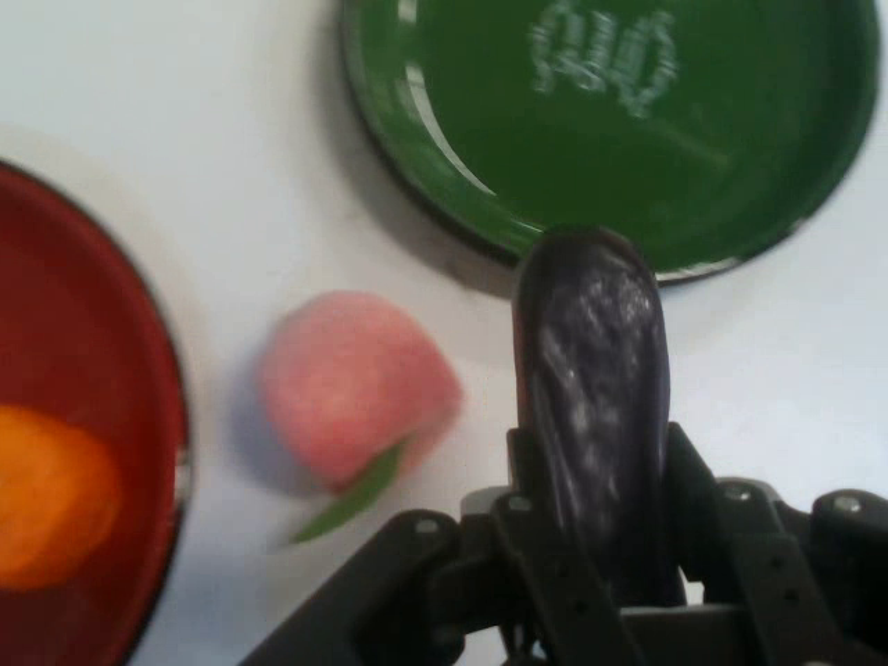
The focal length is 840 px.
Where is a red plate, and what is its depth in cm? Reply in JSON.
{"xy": [70, 305], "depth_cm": 32.1}
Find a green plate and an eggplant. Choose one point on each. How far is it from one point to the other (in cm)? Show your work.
Green plate: at (609, 124), depth ≈ 34.6 cm
Eggplant: at (595, 390), depth ≈ 16.6 cm
Offset across the image ≈ 10.4 cm
Depth offset = 34.6 - 16.6 = 18.0 cm
Distance = √(offset across the image² + depth offset²) = √(10.4² + 18.0²) = 20.8 cm
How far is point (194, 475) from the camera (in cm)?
31.5
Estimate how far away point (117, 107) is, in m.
0.344
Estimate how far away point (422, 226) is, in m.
0.341
